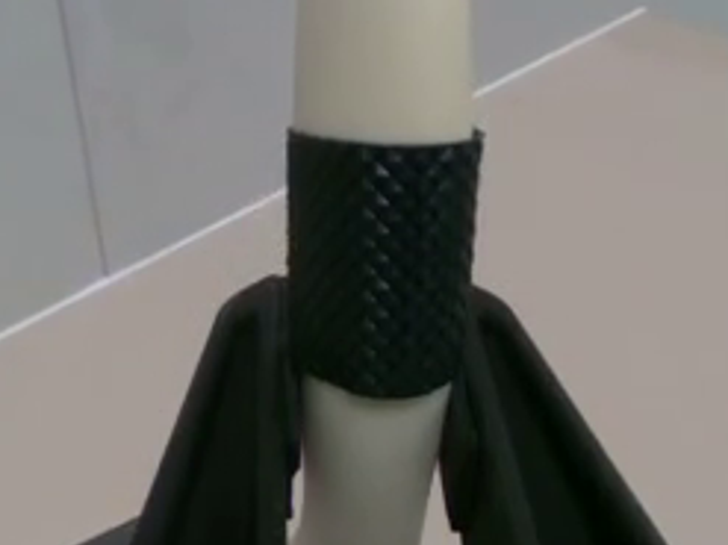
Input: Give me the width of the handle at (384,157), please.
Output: 2.0 centimeters.
